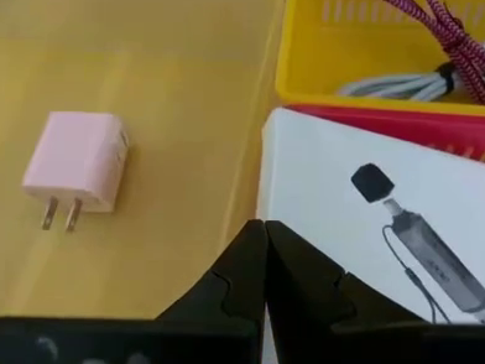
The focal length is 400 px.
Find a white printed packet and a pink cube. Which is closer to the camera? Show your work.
White printed packet: at (446, 234), depth ~ 13.7 cm
Pink cube: at (78, 166), depth ~ 18.6 cm
Compare the depths: 13.7 < 18.6
Closer to the camera: white printed packet
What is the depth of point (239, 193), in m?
0.200
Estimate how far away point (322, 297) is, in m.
0.066
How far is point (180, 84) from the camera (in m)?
0.239
